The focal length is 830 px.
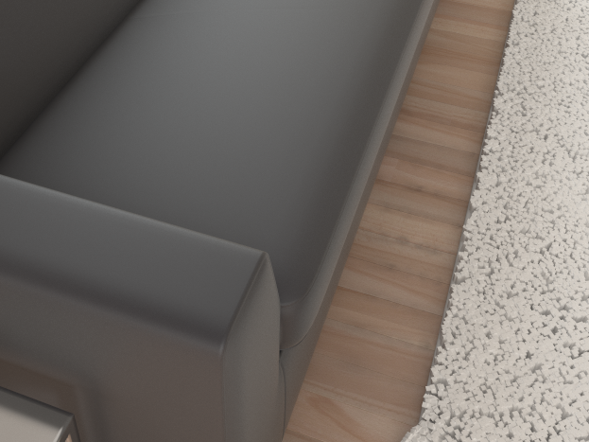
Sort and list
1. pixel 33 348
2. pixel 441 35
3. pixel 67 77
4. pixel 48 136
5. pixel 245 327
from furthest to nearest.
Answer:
pixel 441 35 > pixel 67 77 > pixel 48 136 > pixel 33 348 > pixel 245 327

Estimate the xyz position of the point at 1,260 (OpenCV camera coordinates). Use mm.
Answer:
(-360, 49, 1030)

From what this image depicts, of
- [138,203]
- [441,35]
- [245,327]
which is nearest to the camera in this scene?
[245,327]

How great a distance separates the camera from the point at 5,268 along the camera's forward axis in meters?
1.03

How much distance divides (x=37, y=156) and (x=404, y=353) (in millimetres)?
820

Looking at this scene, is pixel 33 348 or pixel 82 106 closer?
pixel 33 348

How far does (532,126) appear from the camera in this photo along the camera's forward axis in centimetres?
216

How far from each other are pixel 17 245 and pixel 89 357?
6.5 inches

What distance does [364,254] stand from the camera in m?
1.90

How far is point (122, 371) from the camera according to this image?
3.50 feet

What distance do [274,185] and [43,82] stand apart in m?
0.47

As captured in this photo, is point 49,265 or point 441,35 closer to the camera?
point 49,265

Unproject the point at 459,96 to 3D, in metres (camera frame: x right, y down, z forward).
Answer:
(0.45, -0.34, 2.28)

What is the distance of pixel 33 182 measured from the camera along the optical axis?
1.36 meters

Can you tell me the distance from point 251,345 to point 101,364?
0.19 m

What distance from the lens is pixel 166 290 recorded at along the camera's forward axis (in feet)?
3.30

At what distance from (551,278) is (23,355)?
1142mm

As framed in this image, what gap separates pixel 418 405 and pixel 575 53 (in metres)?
1.23

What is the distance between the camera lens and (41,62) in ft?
4.76

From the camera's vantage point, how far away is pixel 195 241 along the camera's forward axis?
106 centimetres

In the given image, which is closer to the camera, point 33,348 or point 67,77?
point 33,348

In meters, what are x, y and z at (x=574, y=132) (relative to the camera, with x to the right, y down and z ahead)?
(0.71, -0.22, 2.15)

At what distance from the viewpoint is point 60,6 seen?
1494 millimetres
